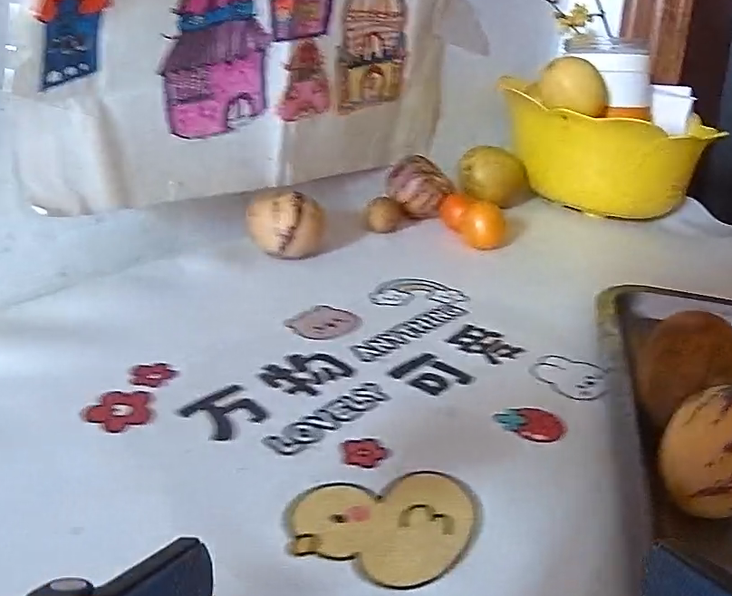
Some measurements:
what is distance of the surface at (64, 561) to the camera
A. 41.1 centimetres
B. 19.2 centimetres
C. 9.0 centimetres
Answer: B
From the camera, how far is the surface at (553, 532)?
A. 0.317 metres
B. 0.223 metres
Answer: B
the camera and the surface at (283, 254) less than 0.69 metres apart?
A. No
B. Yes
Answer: B
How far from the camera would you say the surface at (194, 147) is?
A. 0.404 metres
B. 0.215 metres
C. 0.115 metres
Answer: A
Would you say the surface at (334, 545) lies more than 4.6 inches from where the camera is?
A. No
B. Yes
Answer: B
